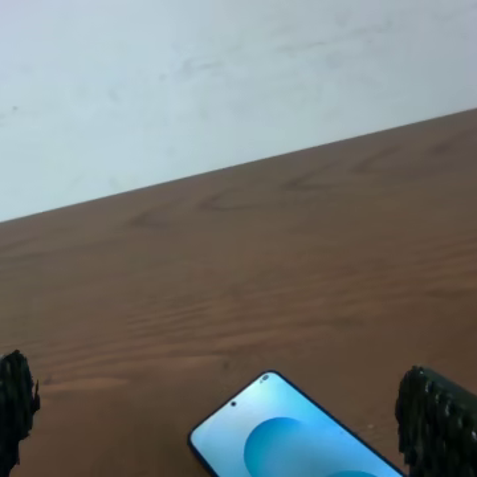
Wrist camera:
1. In the tool frame, what is the left/right and up/down move toward the phone (cm)?
right by 3.2, down by 14.3
2. how far in front of the tool tip is the phone, along the approach
I need it in cm. Digits only.
10.4
